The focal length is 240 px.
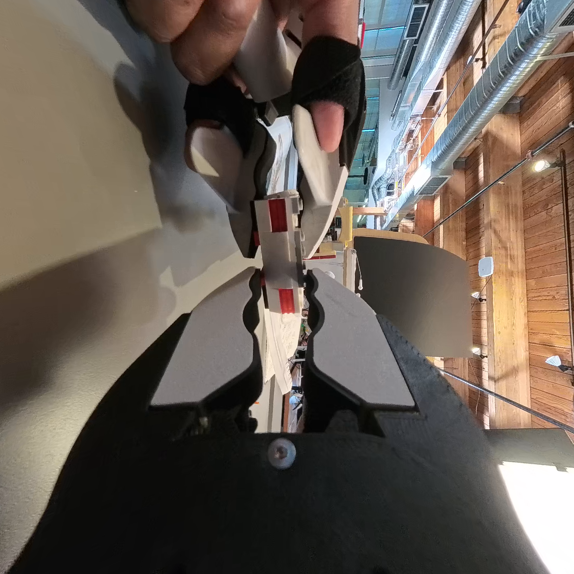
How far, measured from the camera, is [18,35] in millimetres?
71

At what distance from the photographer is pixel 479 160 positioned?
13.102 ft

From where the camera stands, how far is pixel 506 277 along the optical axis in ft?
9.988

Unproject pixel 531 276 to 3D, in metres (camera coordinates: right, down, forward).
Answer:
(2.970, -0.121, 2.920)

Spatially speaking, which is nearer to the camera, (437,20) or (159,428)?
(159,428)

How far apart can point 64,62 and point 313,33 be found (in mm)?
95

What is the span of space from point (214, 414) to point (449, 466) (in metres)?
0.054

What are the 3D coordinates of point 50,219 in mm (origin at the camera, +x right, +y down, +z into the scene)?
(-79, -23, 81)

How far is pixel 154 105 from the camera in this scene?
12.6 cm

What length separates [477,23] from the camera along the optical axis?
4.016 m

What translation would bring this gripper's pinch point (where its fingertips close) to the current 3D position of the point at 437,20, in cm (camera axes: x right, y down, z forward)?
(270.5, -476.4, 417.3)

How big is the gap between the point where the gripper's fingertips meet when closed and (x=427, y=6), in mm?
7895

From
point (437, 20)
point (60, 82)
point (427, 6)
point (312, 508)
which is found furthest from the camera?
point (427, 6)

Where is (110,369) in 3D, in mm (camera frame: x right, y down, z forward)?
(-78, 37, 107)

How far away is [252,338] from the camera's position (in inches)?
3.25

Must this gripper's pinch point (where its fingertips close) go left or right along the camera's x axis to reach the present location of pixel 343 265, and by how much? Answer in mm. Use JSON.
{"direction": "right", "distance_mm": 142}

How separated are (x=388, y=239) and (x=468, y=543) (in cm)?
64.8

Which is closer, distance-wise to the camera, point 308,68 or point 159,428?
point 159,428

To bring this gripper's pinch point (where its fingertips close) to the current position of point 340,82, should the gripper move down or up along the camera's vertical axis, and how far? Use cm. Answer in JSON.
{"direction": "up", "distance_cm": 7.9}

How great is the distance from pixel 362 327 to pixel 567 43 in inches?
169.30

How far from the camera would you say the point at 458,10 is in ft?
12.116

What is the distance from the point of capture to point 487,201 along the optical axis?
3.198 m

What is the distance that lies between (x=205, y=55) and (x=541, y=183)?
13.893ft

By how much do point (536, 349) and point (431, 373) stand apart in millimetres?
4048

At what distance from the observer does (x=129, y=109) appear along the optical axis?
11.1cm

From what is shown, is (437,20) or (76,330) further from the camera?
(437,20)

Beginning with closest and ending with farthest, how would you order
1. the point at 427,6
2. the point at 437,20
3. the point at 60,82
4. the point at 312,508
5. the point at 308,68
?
the point at 312,508, the point at 60,82, the point at 308,68, the point at 437,20, the point at 427,6
